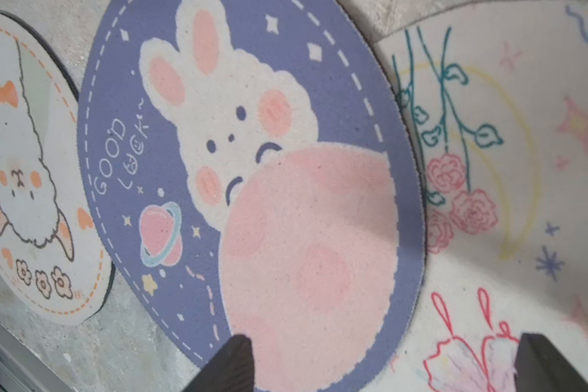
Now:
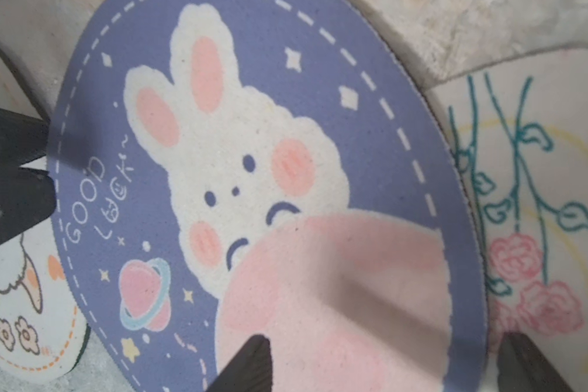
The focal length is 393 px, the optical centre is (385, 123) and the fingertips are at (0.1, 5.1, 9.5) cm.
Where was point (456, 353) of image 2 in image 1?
[403, 252]
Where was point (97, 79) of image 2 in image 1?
[117, 52]
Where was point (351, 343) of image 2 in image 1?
[324, 253]
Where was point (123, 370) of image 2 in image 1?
[144, 303]
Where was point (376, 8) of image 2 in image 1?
out of view
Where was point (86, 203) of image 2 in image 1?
[111, 159]
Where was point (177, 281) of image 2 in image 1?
[187, 220]
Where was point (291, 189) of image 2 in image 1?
[274, 131]
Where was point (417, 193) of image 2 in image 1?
[368, 124]
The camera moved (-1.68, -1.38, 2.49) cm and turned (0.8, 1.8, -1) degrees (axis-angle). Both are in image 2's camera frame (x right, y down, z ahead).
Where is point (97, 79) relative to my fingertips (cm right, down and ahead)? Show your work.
In image 1: (117, 52)
Lens distortion: small, but non-square pixels can throw off triangulation
Depth by eye ≈ 14.7 cm
Right of the camera ≈ -10.7 cm
Down from the camera ≈ -1.5 cm
From the fingertips = (right, down, depth) - fingertips = (-10.7, -1.5, 14.7) - (0.1, 5.1, 9.5) = (-10.8, -6.6, 5.2) cm
Is that point where the fingertips would close? no
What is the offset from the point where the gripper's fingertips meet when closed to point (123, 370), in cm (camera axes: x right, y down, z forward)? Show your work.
In image 1: (144, 303)
Lens distortion: small
With the camera's turn undone = (144, 303) rotated by (-0.8, -1.8, 1) degrees = (122, 309)
Shift in y = 309 - 370 = -61 px
Pixels from centre = 309 - 123 = 186 px
Depth = (focal length * move down - pixels from centre * move ahead) / shift = (393 * (-1.38) - 186 * 2.49) / (-61) = (-542.34 - 463.14) / (-61) = -1005.48 / (-61) = 16.5 cm
Right of the camera ≈ -11.1 cm
Down from the camera ≈ 9.7 cm
From the fingertips = (right, down, depth) - fingertips = (-11.1, 9.7, 16.5) - (0.1, 5.1, 9.5) = (-11.2, 4.6, 7.0) cm
Is that point where the fingertips would close? no
